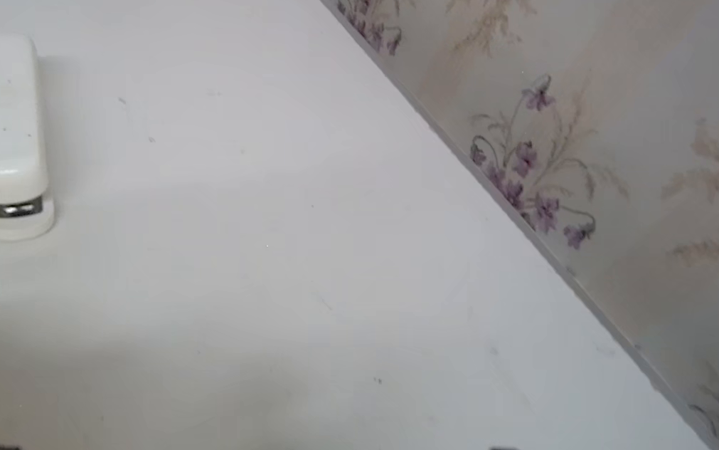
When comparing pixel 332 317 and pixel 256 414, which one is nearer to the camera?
pixel 256 414

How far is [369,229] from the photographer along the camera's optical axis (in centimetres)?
27.7

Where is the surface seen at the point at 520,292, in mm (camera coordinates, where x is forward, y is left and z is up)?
(291, -82, -34)

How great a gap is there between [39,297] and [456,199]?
0.806ft

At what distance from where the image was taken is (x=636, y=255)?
1.134 ft

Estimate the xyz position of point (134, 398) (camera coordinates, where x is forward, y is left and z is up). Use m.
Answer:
(0.169, 0.086, -0.062)

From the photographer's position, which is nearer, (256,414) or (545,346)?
(256,414)

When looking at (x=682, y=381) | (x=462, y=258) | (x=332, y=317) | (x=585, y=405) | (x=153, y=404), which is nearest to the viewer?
(x=153, y=404)

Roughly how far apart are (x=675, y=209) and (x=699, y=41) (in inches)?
3.35

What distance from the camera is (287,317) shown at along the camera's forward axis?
8.64 inches

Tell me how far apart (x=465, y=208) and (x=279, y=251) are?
133 mm

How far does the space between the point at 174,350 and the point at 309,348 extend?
0.059 meters

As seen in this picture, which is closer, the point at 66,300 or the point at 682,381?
the point at 66,300

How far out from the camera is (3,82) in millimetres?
190

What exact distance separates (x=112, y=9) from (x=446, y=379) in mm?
327

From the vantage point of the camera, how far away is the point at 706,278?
0.319 metres

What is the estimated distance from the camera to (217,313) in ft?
0.673

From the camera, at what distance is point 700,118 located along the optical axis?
310 millimetres

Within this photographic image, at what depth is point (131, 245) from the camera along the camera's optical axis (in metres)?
0.209

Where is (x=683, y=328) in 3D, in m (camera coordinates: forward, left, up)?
(0.331, -0.176, -0.054)

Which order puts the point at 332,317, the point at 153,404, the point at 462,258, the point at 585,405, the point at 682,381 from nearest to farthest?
the point at 153,404 < the point at 332,317 < the point at 585,405 < the point at 462,258 < the point at 682,381

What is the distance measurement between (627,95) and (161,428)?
31.7 centimetres

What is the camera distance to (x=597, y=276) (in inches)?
14.40
